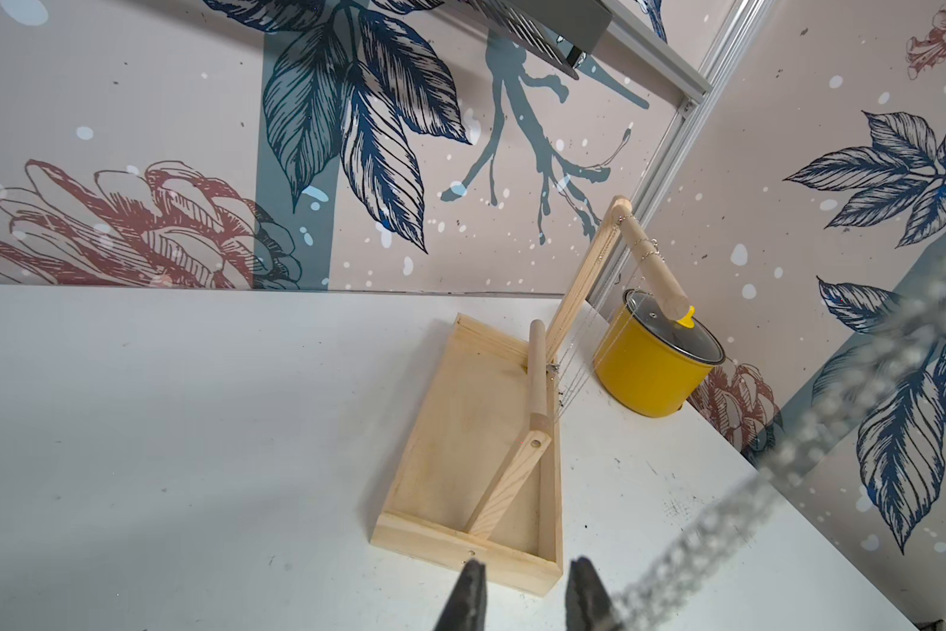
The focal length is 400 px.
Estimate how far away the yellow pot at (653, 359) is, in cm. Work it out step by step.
Real size ≈ 14.7 cm
Opposite edges: (607, 332), (698, 385)
Size in the image = sqrt((698 - 607)^2 + (385 - 332)^2) = 105 px
Depth = focal length * real size / size in the image = 400 * 14.7 / 105 = 56.0 cm
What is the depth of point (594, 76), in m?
0.61
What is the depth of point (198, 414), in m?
0.33
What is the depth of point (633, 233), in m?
0.36
